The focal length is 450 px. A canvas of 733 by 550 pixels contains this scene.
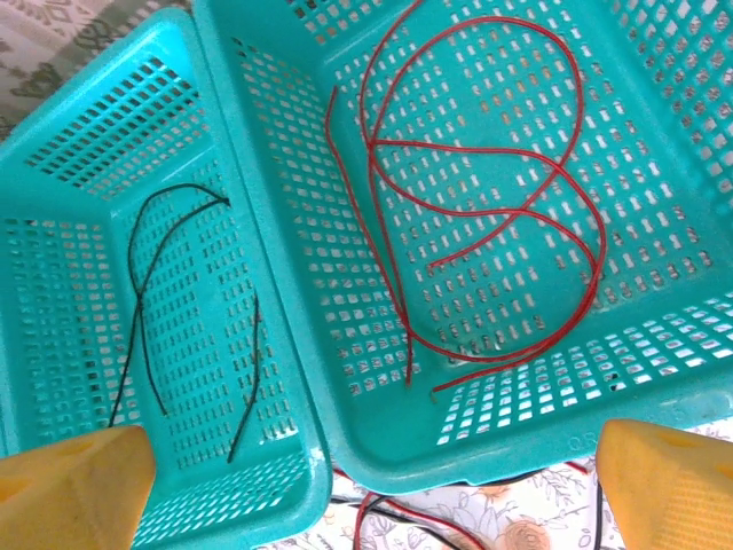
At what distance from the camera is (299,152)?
11.94 inches

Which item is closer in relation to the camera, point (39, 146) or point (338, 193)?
point (338, 193)

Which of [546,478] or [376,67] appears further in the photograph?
[376,67]

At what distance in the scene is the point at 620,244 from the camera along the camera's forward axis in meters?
0.275

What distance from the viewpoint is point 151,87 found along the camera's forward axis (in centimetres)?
35.4

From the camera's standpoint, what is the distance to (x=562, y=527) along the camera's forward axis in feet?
0.899

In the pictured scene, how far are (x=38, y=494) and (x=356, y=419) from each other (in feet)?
0.584

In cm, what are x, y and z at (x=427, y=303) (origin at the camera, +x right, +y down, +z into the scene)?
(4.1, 2.0, 32.0)

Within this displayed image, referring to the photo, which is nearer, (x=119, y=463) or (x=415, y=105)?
(x=119, y=463)

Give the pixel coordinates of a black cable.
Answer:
(140, 298)

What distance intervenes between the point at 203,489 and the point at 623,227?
14.14 inches

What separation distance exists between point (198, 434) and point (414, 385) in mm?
217

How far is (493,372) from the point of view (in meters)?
0.283

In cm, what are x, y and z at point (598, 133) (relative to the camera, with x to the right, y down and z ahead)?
(14.6, -9.0, 28.3)

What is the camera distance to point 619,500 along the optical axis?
88 millimetres

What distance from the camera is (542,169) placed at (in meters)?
0.296

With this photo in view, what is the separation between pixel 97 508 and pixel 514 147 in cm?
29.9

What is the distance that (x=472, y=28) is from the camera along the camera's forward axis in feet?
1.060
